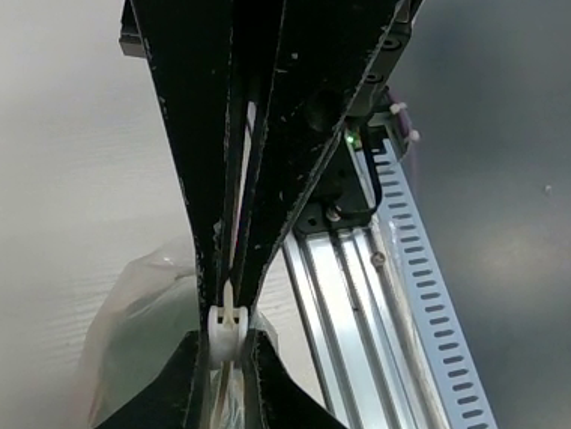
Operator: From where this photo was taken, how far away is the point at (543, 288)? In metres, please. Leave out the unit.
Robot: 0.539
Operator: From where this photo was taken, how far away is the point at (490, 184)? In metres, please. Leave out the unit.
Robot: 0.577
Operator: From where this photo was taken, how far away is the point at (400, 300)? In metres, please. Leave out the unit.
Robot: 0.496
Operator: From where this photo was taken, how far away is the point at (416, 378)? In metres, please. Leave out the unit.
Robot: 0.470
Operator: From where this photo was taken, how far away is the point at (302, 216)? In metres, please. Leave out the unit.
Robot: 0.500
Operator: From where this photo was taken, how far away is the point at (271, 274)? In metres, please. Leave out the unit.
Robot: 0.480
